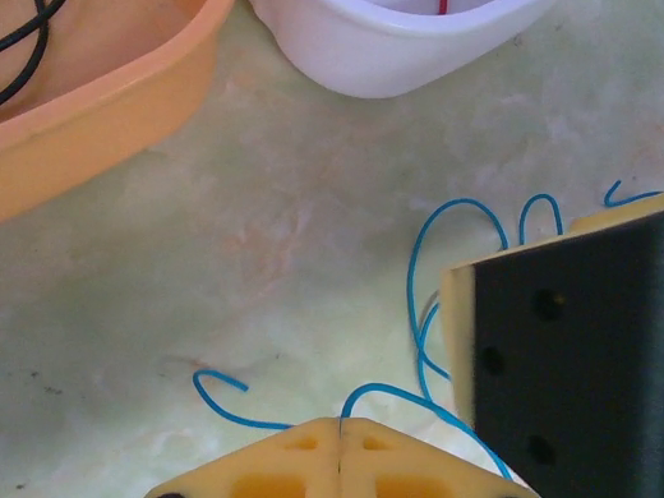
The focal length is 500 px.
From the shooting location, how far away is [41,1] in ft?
0.626

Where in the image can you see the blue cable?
[410, 284]

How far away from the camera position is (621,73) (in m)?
0.244

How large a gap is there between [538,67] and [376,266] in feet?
0.420

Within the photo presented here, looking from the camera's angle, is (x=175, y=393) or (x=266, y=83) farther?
(x=266, y=83)

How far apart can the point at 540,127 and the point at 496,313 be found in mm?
166

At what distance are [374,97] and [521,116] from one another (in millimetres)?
71

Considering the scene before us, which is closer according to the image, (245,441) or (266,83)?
(245,441)

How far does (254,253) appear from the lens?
0.624 ft

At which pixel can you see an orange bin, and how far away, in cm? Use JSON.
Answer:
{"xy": [79, 118], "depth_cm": 12.7}

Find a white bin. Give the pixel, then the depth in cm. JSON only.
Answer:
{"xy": [437, 47], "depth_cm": 17.2}

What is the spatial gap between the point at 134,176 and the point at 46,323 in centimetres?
6.0

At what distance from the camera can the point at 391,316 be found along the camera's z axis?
0.194m

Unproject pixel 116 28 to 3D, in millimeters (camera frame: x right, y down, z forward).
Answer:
(-84, -86, 196)

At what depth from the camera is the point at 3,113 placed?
181 mm

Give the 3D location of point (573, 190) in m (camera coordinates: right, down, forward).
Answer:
(0.108, -0.026, 0.223)

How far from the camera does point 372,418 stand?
183 mm

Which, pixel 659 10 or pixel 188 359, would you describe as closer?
pixel 188 359

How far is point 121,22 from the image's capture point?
197mm

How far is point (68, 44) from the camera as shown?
0.191 metres
